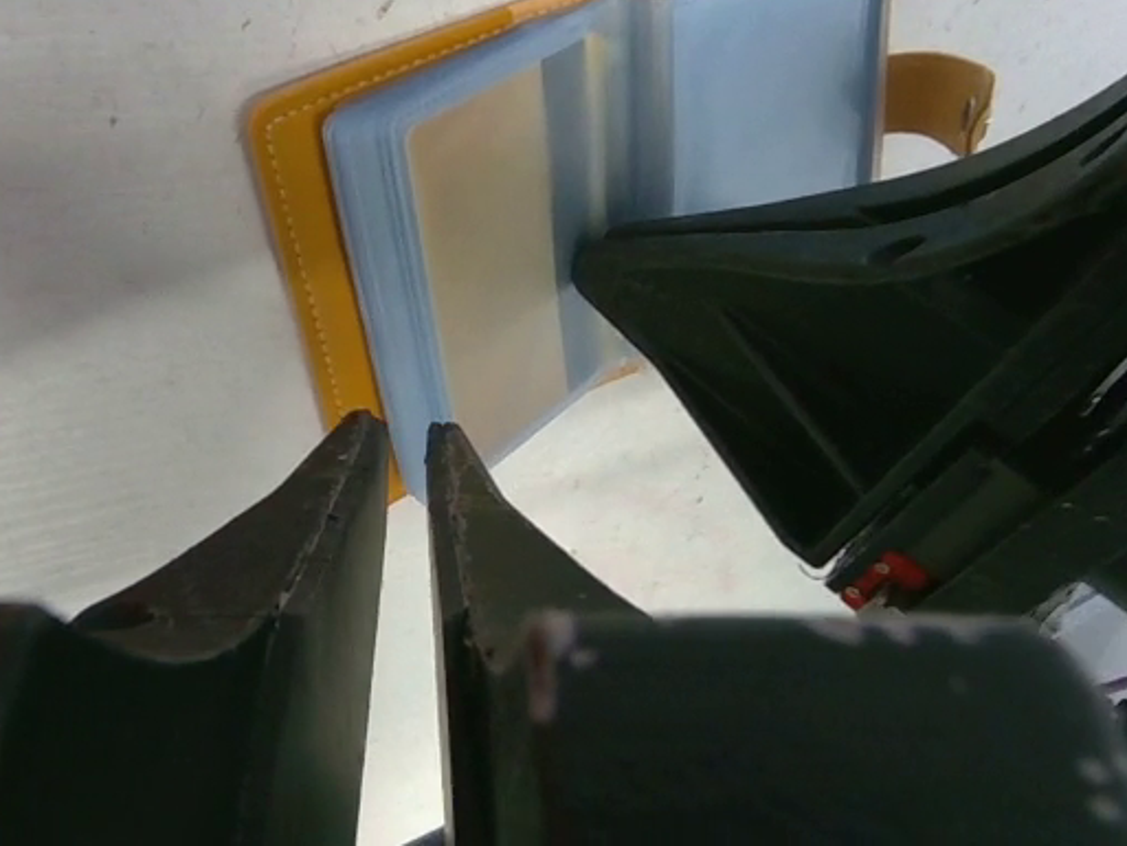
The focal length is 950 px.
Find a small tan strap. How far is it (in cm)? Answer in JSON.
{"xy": [936, 108], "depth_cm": 23.8}
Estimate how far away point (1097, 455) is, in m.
0.128
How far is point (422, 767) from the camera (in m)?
0.293
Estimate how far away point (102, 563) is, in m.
0.196
